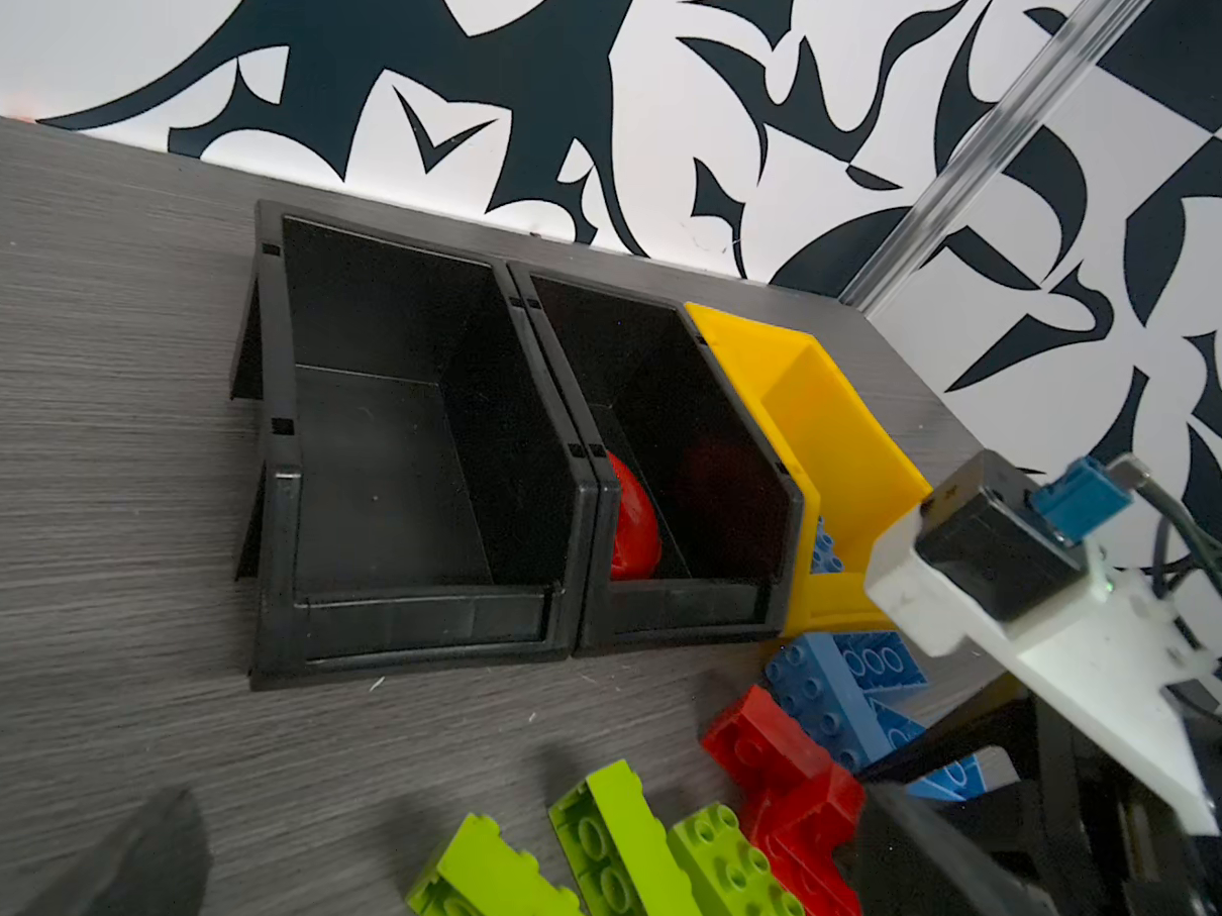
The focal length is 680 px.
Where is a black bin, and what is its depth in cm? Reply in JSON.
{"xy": [420, 523], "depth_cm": 32.2}
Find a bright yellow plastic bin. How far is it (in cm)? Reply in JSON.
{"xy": [857, 477], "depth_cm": 42.0}
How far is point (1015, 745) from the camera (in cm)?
21.7
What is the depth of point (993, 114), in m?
0.718
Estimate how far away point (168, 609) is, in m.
0.248
